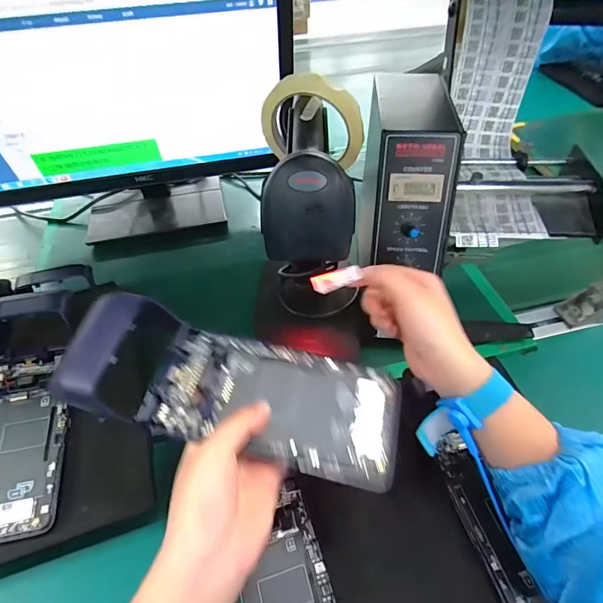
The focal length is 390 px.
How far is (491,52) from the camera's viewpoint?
38.8 centimetres

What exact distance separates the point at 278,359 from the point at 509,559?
9.87 inches

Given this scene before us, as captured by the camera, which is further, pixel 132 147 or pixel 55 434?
pixel 132 147

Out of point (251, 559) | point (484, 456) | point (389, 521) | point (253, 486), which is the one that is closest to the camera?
point (251, 559)

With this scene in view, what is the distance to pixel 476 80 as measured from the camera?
0.40m

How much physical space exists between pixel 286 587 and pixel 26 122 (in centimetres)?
57.5

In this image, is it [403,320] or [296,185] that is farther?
[403,320]

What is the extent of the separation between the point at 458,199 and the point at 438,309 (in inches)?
6.22

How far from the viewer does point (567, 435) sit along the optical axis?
0.933ft

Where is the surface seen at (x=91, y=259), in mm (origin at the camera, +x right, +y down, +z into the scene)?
(-318, -63, 596)

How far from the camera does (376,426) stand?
0.881 ft

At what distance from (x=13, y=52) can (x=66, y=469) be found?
43.7 centimetres

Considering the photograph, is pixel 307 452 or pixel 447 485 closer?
pixel 307 452

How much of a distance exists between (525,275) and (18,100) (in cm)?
72.4

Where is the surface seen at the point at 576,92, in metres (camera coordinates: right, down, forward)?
(0.720, -0.547, 1.032)

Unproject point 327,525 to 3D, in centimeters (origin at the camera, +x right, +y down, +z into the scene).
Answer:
(2.2, 19.4, 34.0)

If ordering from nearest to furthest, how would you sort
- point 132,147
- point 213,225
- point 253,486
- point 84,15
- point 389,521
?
point 253,486 → point 389,521 → point 84,15 → point 132,147 → point 213,225

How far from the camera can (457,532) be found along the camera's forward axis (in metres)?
0.34

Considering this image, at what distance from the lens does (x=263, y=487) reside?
10.01 inches

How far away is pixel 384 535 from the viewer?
13.41 inches

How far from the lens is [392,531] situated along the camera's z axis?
1.122 feet

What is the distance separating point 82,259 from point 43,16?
30.3 centimetres

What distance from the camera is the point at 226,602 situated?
0.22 metres
